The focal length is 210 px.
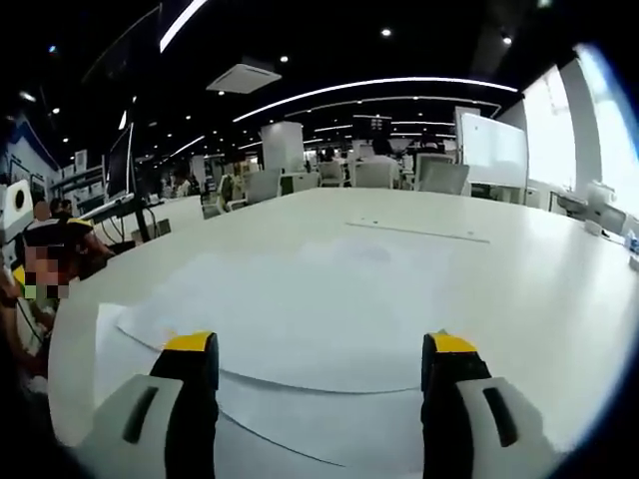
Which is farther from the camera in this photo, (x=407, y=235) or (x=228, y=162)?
(x=228, y=162)

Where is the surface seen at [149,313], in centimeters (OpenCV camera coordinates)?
(-18.9, 7.9, 16.5)

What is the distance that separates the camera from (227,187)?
2.337 meters

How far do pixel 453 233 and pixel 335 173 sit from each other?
3431 mm

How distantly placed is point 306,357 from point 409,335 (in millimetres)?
79

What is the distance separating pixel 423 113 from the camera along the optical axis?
4608 millimetres

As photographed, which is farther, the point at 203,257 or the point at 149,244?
the point at 149,244

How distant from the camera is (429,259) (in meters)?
0.253

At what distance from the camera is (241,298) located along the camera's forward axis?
0.661ft

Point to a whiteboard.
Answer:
(494, 150)

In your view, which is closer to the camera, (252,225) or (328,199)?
(252,225)

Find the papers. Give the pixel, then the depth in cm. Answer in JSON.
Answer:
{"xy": [300, 319], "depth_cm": 17.1}

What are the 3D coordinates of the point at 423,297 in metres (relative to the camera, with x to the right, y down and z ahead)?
(0.101, 0.054, 0.181)

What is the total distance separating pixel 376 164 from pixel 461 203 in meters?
1.657

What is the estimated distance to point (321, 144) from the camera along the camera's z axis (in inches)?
203.39

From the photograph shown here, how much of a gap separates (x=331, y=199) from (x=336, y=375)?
66.7cm

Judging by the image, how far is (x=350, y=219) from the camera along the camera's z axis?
46.5 centimetres

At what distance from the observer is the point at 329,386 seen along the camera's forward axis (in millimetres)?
107

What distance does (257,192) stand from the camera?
2.491m
